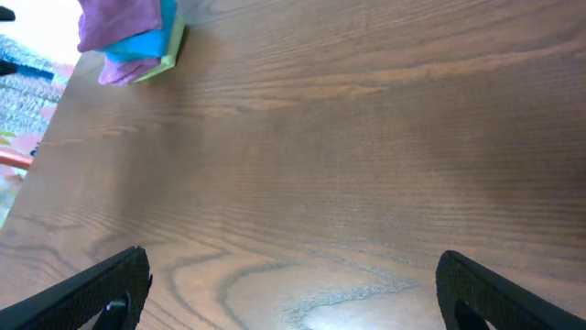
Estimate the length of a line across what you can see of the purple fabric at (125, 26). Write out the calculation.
Actual span ≈ 14.2 cm
Edges: (79, 26), (161, 26)
Span in the image = 161 − 79 = 82 px
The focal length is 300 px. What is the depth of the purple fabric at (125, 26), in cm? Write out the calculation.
Depth = focal length × actual span / span in the image = 300 × 14.2 / 82 = 52.0 cm
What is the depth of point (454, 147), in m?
0.244
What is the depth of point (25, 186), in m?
0.764
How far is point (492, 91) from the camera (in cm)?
24.3
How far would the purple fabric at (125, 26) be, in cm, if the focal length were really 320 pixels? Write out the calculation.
Depth = focal length × actual span / span in the image = 320 × 14.2 / 82 = 55.4 cm
